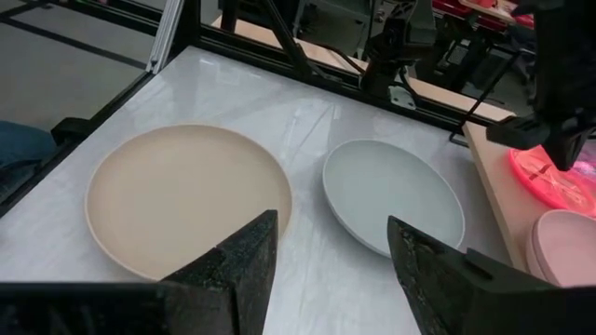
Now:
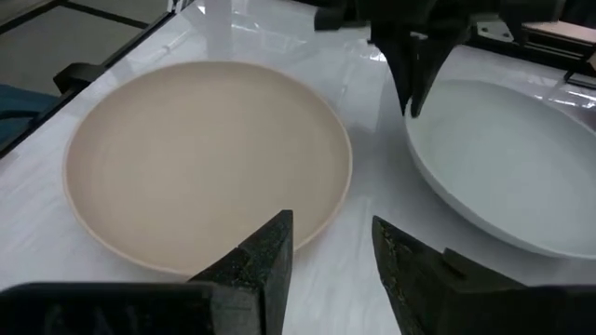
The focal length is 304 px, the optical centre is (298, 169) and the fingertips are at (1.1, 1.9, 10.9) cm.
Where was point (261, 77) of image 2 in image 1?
[225, 137]
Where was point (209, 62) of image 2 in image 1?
[184, 125]
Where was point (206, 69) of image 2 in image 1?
[184, 130]
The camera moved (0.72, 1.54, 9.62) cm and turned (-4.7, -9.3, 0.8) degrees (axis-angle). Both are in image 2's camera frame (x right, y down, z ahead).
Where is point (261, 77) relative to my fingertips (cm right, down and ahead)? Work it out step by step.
Match in image 1: (225, 137)
Lens distortion: small
With the camera's turn undone = (225, 137) rotated by (4.7, 9.3, -0.8) degrees = (275, 113)
Shift in y = 113 - 77 = 36 px
Pixels from centre = 113 - 169 = -56 px
Depth = (focal length * move down - pixels from centre * move ahead) / shift = (304 * 1.54 - (-56) * 9.62) / 36 = (468.16 - (-538.72)) / 36 = 1006.88 / 36 = 28.0 cm
Right of the camera = (x - centre x) * depth / focal length = (261 - 298) * 28.0 / 304 = -3.4 cm
Down from the camera = (y - centre y) * depth / focal length = (77 - 169) * 28.0 / 304 = -8.5 cm
From the fingertips = (right, down, depth) - fingertips = (-3.4, -8.5, 28.0) - (1.1, 1.9, 10.9) = (-4.5, -10.4, 17.1) cm
If I closed now, would that point be between the fingertips? no
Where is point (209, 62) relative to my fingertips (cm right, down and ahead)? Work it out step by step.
Match in image 1: (184, 125)
Lens distortion: small
With the camera's turn undone = (184, 125) rotated by (4.7, 9.3, -0.8) degrees = (236, 103)
Shift in y = 103 - 62 = 41 px
Pixels from centre = 103 - 169 = -66 px
Depth = (focal length * move down - pixels from centre * move ahead) / shift = (304 * 1.54 - (-66) * 9.62) / 41 = (468.16 - (-634.92)) / 41 = 1103.08 / 41 = 26.9 cm
Right of the camera ~ -8.0 cm
Down from the camera ~ -9.5 cm
From the fingertips = (right, down, depth) - fingertips = (-8.0, -9.5, 26.9) - (1.1, 1.9, 10.9) = (-9.1, -11.4, 16.0) cm
If I closed now, would that point be between the fingertips? no
